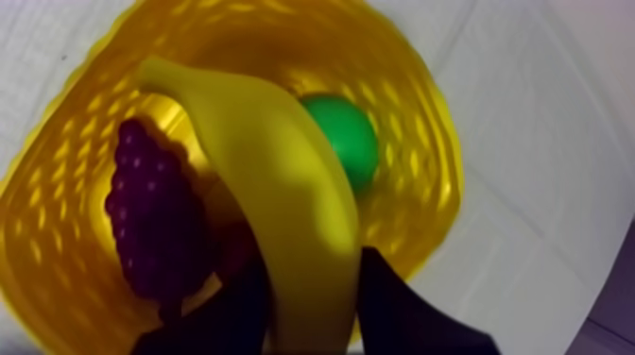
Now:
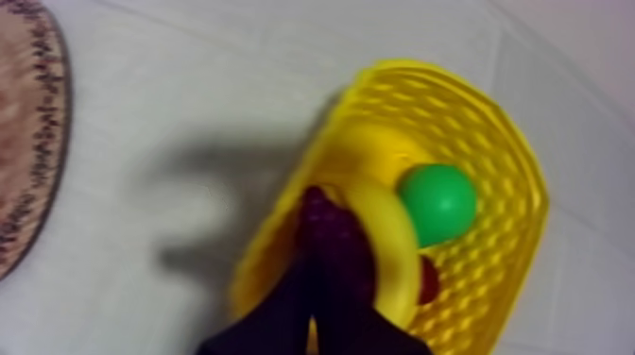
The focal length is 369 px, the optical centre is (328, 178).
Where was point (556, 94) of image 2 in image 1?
[540, 61]
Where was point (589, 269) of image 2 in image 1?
[522, 278]
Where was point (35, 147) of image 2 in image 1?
out of view
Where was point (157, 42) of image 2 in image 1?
out of view
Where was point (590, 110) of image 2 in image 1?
[579, 94]
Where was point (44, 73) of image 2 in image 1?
out of view
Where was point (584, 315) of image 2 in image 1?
[501, 327]
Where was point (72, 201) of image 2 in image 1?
out of view
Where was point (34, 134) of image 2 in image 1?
out of view
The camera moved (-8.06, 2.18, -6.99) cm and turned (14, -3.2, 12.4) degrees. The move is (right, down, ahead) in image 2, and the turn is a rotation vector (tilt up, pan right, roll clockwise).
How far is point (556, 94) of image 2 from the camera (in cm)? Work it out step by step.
Match in image 1: (540, 61)
Lens distortion: too large to triangulate
Depth ≈ 38.3 cm
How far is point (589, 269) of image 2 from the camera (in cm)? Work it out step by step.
Match in image 1: (522, 278)
Lens distortion: too large to triangulate
Depth ≈ 37.8 cm
